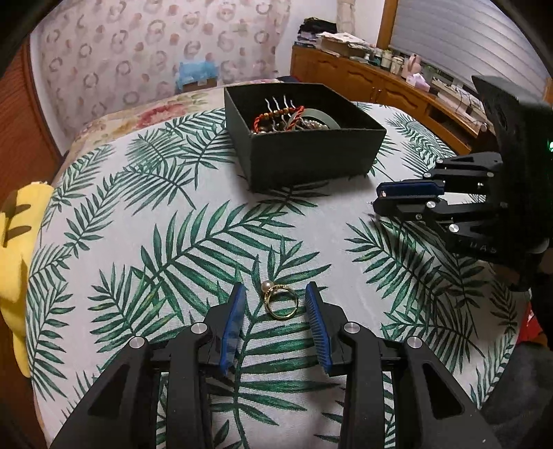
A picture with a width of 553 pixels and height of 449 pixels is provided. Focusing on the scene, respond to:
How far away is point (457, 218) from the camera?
4.14 inches

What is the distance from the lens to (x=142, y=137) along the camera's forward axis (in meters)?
0.228

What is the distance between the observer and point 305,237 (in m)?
0.157

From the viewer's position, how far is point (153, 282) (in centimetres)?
12.7

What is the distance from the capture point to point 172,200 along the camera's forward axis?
0.168 m

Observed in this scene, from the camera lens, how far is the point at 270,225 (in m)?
0.160

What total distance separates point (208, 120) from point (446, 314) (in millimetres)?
346

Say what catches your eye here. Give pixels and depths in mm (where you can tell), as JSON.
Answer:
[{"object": "black box", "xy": [310, 155], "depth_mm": 159}, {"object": "wooden cabinet", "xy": [362, 80], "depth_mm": 1151}, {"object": "yellow plush toy", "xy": [13, 258]}, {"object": "floral bed", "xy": [139, 113], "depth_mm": 869}, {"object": "round table", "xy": [139, 225], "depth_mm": 152}, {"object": "pearl", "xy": [280, 303], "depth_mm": 128}]

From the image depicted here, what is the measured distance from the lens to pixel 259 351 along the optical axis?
0.362 ft

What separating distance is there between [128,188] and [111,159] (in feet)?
0.286

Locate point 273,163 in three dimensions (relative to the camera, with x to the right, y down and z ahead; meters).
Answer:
(-0.002, -0.054, 0.155)

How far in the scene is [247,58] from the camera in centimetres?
147.9

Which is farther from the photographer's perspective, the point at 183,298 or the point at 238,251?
the point at 238,251

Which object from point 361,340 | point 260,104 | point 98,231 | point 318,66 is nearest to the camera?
point 361,340

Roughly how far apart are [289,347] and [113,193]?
21.5cm

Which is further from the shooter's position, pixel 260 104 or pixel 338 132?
pixel 260 104

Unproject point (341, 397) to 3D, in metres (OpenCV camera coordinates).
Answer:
(0.039, 0.097, 0.095)

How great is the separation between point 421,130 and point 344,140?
324mm
